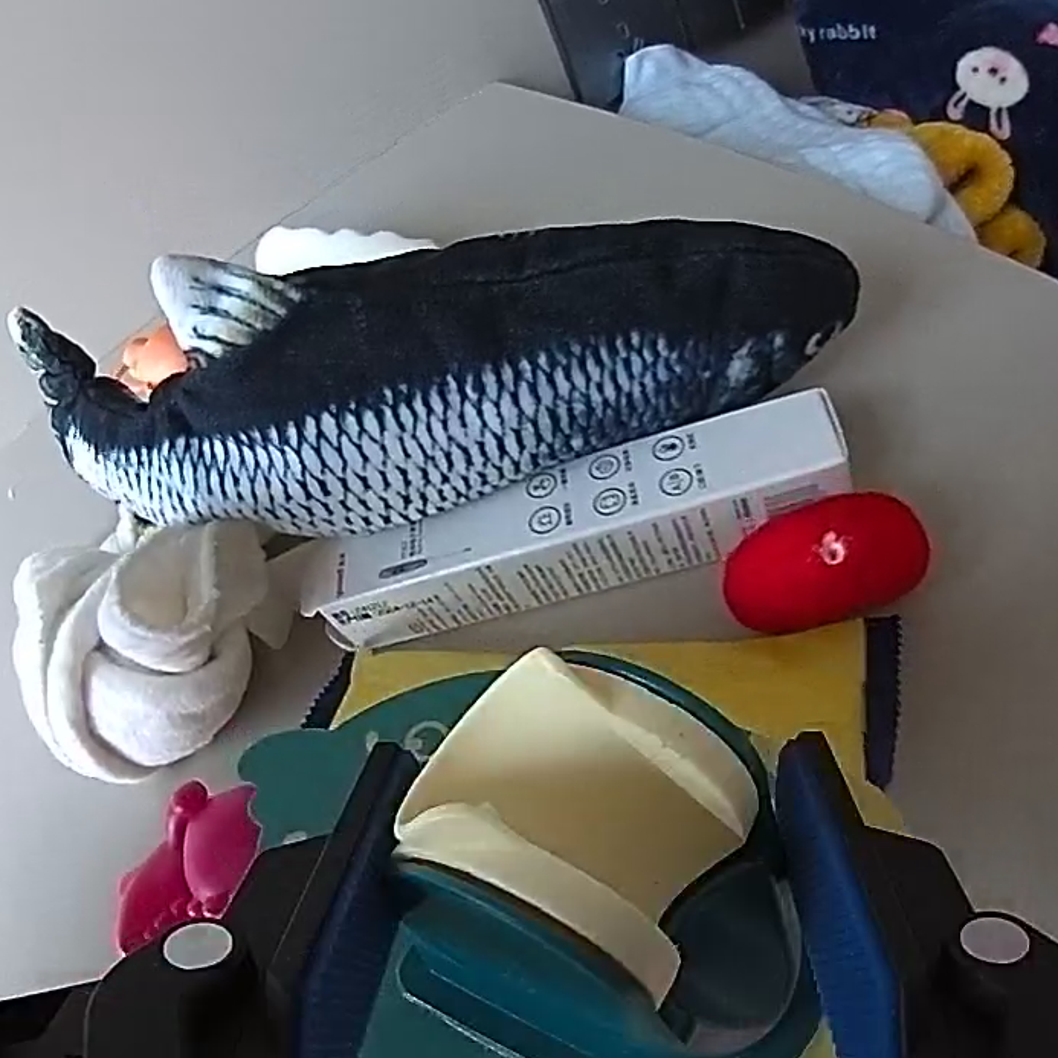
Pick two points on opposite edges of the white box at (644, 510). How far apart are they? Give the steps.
True size ≈ 14.5 cm
Edges: (303, 611), (849, 450)
Size in the image = √((849 - 303)² + (611 - 450)²) = 569 px
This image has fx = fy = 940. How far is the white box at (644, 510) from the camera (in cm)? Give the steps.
Depth = focal length × true size / size in the image = 940 × 14.5 / 569 = 24.0 cm
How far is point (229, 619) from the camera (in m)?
0.23
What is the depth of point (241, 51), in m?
0.39
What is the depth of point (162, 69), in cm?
36.8
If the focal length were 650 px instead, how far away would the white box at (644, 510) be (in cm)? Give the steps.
Depth = focal length × true size / size in the image = 650 × 14.5 / 569 = 16.6 cm
